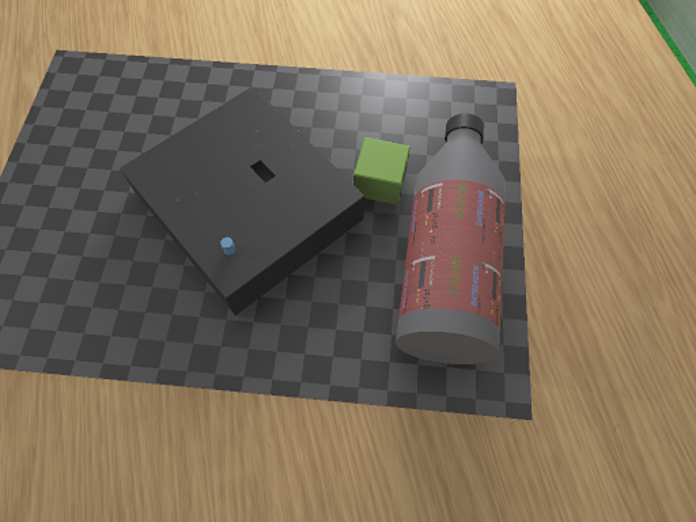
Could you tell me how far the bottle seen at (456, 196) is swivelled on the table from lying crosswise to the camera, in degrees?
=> 81
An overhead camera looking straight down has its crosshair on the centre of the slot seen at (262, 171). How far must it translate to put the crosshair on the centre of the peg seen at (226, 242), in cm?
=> 7
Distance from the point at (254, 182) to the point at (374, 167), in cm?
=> 9
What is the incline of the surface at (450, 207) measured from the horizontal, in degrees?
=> 17
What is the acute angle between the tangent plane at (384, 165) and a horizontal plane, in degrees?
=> 0
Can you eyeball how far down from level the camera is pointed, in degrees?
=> 64
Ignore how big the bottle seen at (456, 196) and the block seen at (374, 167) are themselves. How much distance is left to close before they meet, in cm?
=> 1
